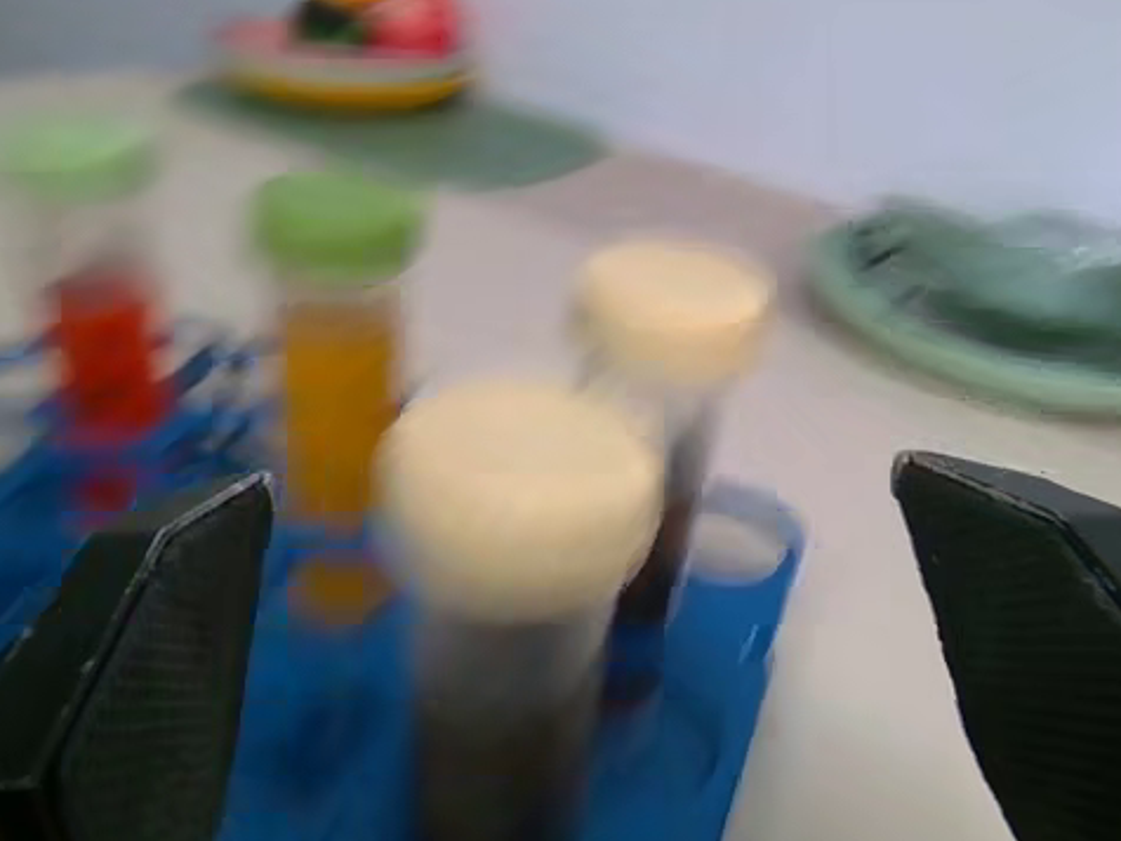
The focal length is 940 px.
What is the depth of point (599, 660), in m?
0.118
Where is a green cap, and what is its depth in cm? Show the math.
Location: (328, 224)
Edges: (252, 213), (417, 240)
Apparent size = √((417 − 252)² + (240 − 213)²) = 167 px
True size ≈ 3.1 cm
Depth = focal length × true size / apparent size = 940 × 3.1 / 167 = 17.4 cm
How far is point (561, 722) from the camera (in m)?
0.117
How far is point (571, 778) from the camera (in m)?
0.126
